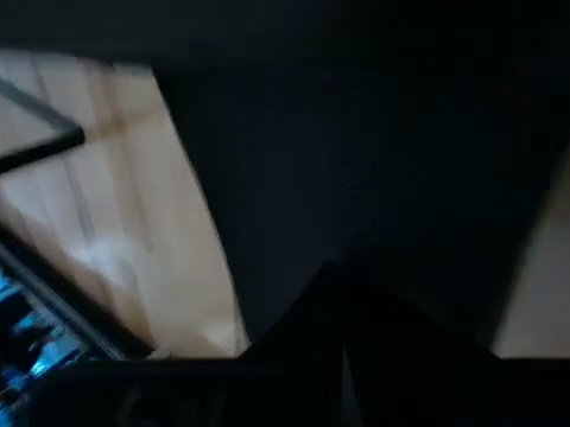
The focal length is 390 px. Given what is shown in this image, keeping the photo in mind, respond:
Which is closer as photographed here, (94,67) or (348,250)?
(348,250)

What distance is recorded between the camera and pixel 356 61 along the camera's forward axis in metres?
0.095

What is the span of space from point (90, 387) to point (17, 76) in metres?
0.261

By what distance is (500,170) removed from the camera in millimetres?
85

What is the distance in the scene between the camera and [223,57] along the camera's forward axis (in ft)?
0.398

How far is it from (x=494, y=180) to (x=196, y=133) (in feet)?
0.340

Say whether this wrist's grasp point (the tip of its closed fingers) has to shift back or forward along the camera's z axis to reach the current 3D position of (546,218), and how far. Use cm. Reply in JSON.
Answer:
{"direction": "back", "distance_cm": 2.0}

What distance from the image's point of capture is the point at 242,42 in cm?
11.4

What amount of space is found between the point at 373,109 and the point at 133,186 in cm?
15.4

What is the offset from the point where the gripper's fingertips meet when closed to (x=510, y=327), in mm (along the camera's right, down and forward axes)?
(50, 14, 0)

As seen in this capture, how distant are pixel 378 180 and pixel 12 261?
442 millimetres

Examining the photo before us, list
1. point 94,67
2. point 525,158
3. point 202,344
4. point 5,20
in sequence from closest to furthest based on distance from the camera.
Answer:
1. point 525,158
2. point 94,67
3. point 5,20
4. point 202,344

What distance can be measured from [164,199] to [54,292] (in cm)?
24.6

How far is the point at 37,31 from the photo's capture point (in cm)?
18.5

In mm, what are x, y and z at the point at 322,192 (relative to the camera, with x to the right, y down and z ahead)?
(12, -6, 118)

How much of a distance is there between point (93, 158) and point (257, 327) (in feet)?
0.450

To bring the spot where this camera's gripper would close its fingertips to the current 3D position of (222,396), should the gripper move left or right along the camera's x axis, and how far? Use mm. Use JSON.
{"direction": "left", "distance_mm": 22}

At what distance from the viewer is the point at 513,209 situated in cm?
8.7

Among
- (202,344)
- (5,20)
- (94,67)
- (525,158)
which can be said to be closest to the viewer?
(525,158)

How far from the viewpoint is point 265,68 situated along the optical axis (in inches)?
4.46

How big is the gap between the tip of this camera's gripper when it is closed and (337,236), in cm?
1.9

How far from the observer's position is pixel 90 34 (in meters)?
0.160

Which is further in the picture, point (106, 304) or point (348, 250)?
point (106, 304)

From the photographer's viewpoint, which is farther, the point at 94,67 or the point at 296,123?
the point at 94,67

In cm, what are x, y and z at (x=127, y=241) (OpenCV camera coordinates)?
(-10.0, 1.8, 25.1)

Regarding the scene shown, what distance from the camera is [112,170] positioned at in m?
0.217

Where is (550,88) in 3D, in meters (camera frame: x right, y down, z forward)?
(0.053, -0.025, 0.074)
